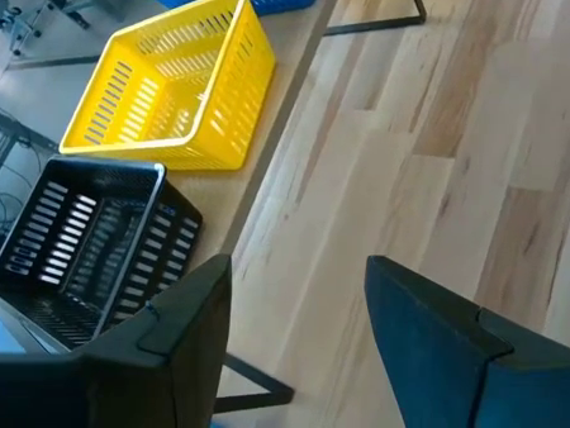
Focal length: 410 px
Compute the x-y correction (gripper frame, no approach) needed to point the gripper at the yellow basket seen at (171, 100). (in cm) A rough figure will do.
Left: 10 centimeters, then up: 2 centimeters

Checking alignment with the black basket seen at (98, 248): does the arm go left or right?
Left

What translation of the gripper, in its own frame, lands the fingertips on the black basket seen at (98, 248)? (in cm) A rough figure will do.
Left: 15 centimeters, then down: 10 centimeters, then forward: 21 centimeters

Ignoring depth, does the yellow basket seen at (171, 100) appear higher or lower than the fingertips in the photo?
Higher

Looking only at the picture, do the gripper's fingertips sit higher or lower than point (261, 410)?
Higher

